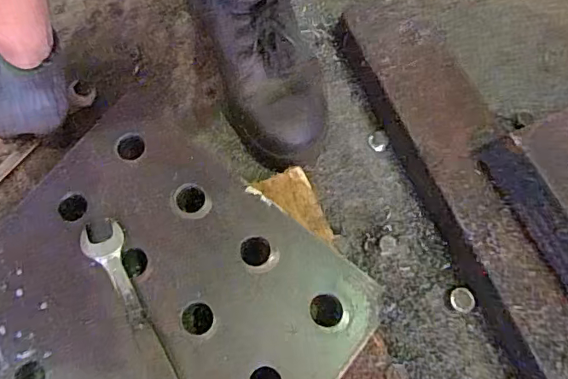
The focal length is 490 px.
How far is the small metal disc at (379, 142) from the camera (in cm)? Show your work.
Edge pixels: (378, 130), (378, 152)
Actual size ~ 2.5 cm
Apparent size = 152 - 130 = 22 px
Distance from the camera = focal length * actual size / apparent size = 490 * 2.5 / 22 = 55.7 cm
